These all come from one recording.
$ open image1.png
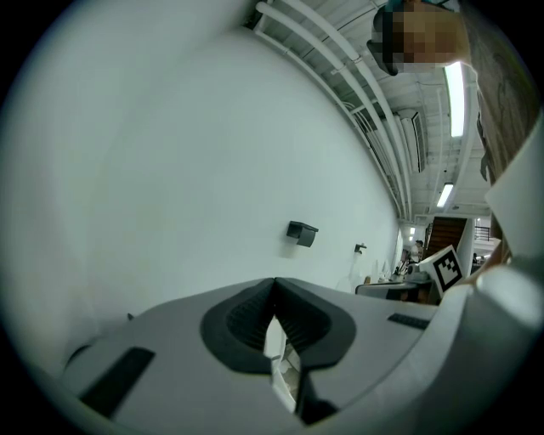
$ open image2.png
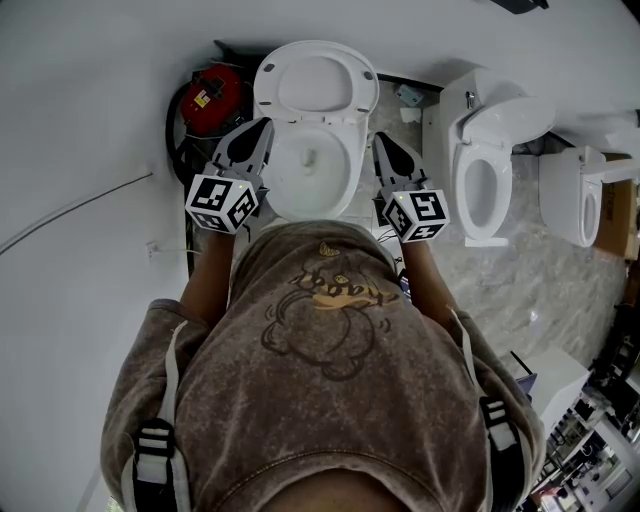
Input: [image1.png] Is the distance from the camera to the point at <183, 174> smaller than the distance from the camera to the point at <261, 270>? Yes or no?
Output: yes
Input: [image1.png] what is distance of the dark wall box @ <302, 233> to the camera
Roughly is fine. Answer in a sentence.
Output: From the lens, the dark wall box @ <302, 233> is about 29 inches away.
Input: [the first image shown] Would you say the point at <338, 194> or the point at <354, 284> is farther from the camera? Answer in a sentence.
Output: Checking the point at <338, 194> against the point at <354, 284>, the farther from the camera turns out to be the point at <354, 284>.
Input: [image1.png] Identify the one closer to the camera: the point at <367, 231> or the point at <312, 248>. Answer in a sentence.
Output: Comparing how far the point at <367, 231> and the point at <312, 248> are from the camera, the nearer is the point at <312, 248>.
